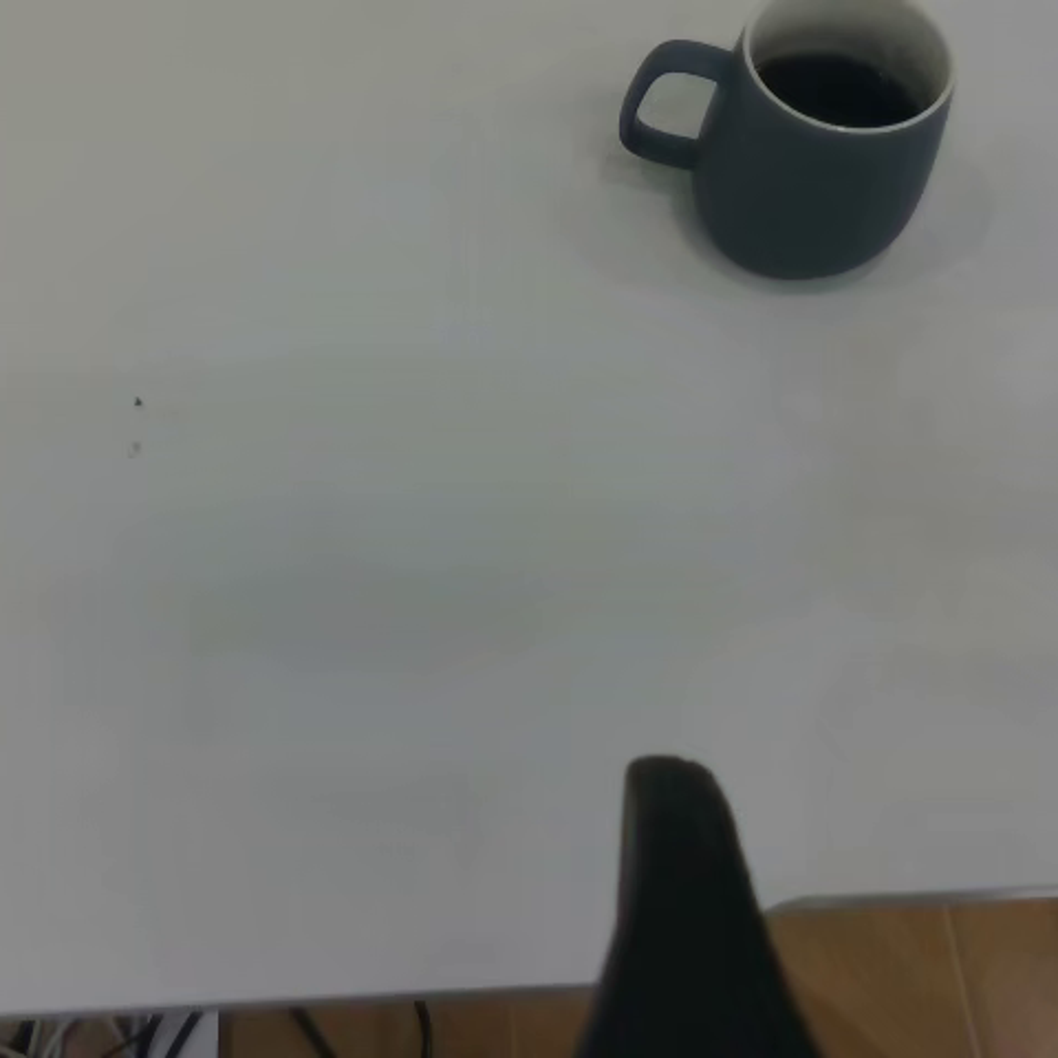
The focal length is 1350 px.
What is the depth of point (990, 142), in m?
0.602
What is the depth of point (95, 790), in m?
0.473
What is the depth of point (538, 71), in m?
0.620
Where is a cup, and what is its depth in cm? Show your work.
Pixel: (818, 155)
Edges: (622, 141), (940, 141)
Apparent size = 940 - 622 = 318 px
True size ≈ 13.0 cm
Distance from the camera = focal length · true size / apparent size = 1350 · 13.0 / 318 = 55.2 cm
